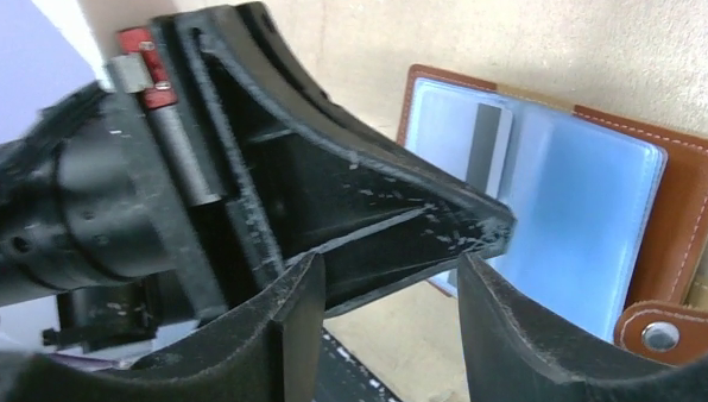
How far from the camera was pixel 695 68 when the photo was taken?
0.152 meters

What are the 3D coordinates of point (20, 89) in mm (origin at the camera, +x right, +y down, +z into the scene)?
(-382, -128, 624)

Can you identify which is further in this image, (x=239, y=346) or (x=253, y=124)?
(x=253, y=124)

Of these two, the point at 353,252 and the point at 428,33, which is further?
the point at 428,33

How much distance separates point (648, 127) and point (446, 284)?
12.4 cm

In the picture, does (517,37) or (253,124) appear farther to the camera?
(517,37)

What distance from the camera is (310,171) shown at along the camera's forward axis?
16.2 cm

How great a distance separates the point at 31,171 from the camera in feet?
0.535

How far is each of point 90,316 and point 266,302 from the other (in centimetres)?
36.6

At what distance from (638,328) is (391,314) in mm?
173

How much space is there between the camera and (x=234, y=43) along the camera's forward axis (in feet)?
0.469

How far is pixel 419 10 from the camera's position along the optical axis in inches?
10.15

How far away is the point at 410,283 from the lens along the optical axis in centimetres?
17.1

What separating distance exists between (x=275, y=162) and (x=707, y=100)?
0.135 metres

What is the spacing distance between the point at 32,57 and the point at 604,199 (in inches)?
26.01

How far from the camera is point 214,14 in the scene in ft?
0.455

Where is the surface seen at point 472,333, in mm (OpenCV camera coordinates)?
(28, 31, 119)

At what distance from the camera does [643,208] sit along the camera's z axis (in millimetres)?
151

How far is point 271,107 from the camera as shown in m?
0.147

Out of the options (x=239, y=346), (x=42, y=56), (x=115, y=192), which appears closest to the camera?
(x=239, y=346)

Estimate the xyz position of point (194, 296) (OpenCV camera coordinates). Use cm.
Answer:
(-4.7, 2.8, 15.6)

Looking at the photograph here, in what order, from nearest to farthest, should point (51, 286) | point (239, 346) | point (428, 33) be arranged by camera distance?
point (239, 346) → point (51, 286) → point (428, 33)

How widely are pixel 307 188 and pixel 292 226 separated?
13 mm
